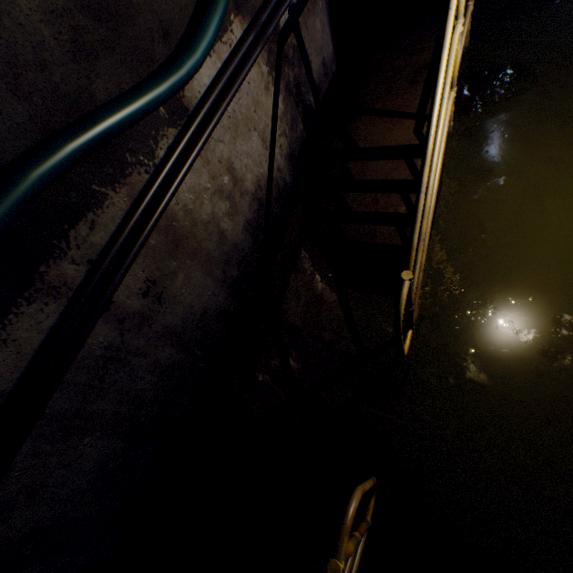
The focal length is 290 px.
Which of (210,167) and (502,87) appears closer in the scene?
(210,167)

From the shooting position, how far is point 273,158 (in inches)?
111

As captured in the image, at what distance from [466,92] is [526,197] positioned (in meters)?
1.57

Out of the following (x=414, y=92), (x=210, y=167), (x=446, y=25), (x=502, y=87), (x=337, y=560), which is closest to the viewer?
(x=337, y=560)

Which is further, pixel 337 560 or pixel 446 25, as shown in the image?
pixel 446 25

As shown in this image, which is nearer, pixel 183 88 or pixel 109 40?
pixel 109 40

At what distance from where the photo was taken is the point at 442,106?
2031 mm

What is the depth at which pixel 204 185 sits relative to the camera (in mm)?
2124

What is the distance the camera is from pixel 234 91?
2084 mm

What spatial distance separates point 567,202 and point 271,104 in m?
3.02

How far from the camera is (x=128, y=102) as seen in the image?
1430mm

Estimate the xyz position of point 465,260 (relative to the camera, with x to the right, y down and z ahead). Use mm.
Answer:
(1820, -273, 2992)

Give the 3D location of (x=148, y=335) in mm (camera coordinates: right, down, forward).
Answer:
(-915, 324, 1923)

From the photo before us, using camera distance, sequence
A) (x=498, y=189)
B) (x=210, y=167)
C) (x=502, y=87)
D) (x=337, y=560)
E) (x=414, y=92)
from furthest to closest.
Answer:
1. (x=502, y=87)
2. (x=498, y=189)
3. (x=414, y=92)
4. (x=210, y=167)
5. (x=337, y=560)

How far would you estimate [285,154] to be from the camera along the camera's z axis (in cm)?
299

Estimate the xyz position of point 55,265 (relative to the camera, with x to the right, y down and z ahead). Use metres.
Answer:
(-1.11, -0.10, 1.39)

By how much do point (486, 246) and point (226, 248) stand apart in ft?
8.51

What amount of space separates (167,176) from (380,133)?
214 cm

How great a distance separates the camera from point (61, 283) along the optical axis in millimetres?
1426

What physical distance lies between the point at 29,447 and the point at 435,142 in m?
3.02

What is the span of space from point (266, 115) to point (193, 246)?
142cm

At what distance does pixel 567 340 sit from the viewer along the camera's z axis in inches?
94.1

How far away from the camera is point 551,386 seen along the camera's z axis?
90.3 inches
